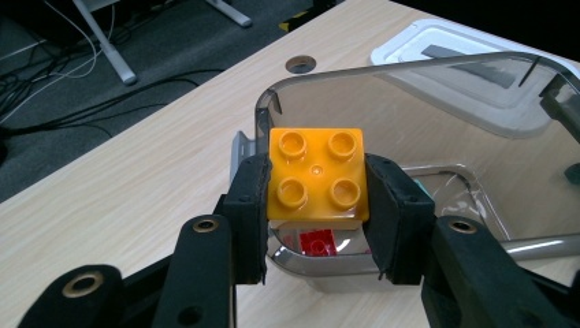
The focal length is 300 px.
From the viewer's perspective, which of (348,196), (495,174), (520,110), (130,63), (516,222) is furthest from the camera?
(130,63)

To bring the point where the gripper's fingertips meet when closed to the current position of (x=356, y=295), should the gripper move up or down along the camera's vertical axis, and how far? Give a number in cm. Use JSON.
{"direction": "down", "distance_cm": 11.0}

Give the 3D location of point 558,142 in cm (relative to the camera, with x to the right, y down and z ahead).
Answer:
(21.4, -1.7, 23.4)

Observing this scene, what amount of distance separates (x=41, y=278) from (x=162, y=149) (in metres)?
0.186

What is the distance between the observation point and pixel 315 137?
10.8 centimetres

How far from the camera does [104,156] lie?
0.400 metres

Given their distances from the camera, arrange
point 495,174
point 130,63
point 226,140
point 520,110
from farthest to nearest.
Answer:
point 130,63
point 226,140
point 495,174
point 520,110

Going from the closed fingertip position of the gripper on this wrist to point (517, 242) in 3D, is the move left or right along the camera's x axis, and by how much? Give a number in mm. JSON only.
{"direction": "right", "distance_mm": 108}

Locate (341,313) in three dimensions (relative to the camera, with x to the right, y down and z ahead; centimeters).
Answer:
(4.4, 13.0, 25.6)

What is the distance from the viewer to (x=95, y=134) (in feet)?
4.420

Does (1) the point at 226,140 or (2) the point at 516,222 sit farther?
(1) the point at 226,140

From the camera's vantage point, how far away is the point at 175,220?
0.328 metres

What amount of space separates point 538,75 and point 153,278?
298 millimetres

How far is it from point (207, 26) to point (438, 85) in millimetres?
1859

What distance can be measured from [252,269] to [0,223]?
0.436 meters

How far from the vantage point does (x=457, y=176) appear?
32.2 cm

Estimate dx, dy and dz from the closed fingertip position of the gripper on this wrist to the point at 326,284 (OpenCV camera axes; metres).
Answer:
(0.022, 0.097, 0.142)

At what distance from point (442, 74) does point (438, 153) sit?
105 mm

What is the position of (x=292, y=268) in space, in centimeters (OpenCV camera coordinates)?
(0.1, 5.6, 15.9)

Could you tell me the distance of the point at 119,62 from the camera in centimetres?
160.3

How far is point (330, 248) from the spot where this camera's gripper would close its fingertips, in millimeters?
170

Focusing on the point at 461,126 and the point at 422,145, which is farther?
the point at 422,145

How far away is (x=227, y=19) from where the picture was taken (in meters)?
1.848

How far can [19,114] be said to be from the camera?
1504 millimetres

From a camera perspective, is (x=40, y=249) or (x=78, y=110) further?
(x=78, y=110)

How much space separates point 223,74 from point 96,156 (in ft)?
0.727

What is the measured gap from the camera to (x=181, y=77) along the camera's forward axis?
153.5 centimetres
